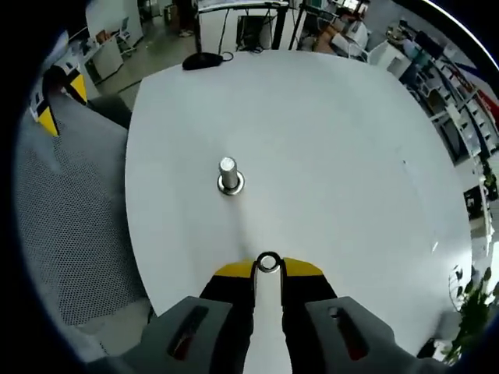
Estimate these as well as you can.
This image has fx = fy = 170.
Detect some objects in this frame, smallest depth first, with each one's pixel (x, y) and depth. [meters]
silver metal bolt: [231, 181], 0.194 m
black computer mouse: [203, 60], 0.316 m

